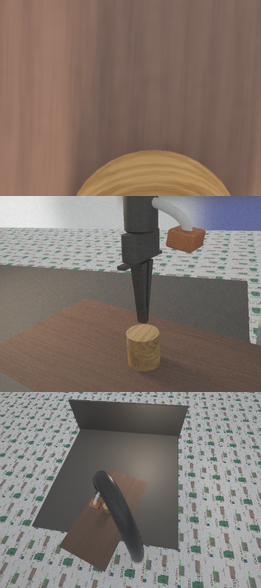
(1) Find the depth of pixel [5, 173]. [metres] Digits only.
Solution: 0.219
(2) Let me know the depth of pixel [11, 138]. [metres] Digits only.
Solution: 0.218
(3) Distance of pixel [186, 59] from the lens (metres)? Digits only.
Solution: 0.214
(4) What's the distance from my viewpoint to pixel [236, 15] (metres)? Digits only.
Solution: 0.211
